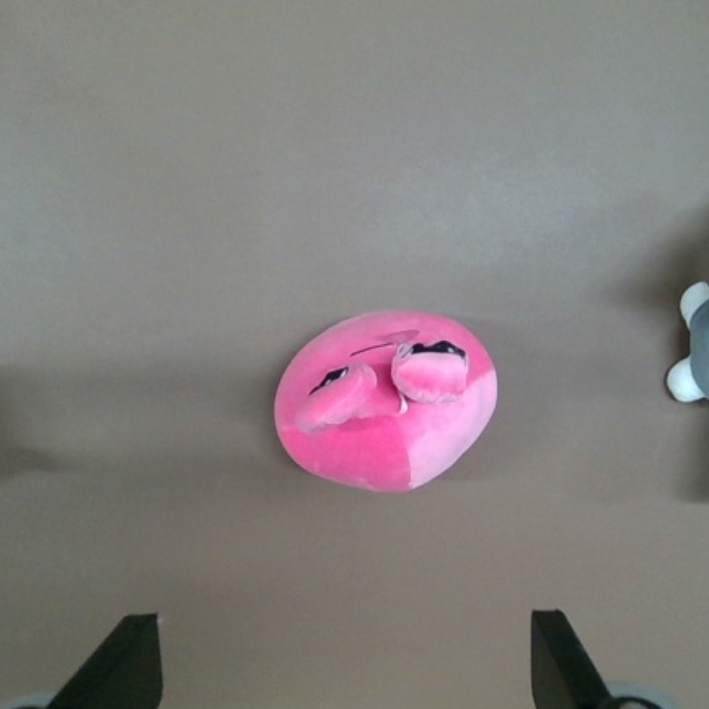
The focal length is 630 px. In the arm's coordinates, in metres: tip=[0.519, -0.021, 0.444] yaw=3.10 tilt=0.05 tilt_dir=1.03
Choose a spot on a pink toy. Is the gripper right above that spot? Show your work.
Pink toy: at (387, 398)
Spot straight below the gripper: (379, 412)
Gap right in the picture ≈ 0.006 m
Gap up in the picture ≈ 0.010 m
Picture right, in the arm's axes = (cos(yaw), sin(yaw)) = (cos(3.10), sin(3.10)) = (-0.999, 0.042)
Picture up, in the arm's axes = (-sin(yaw), cos(yaw)) = (-0.042, -0.999)
Move = gap right × picture right + gap up × picture up = 0.006 × (-0.999, 0.042) + 0.010 × (-0.042, -0.999) = (-0.006, -0.010) m
Goal = tip + move = (0.519, -0.021) + (-0.006, -0.010) = (0.513, -0.031) m
Length of the move = √((-0.006)² + (-0.010)²) = 0.012 m
Lined up (within 0.02 m)? 0.012 < 0.02, so yes
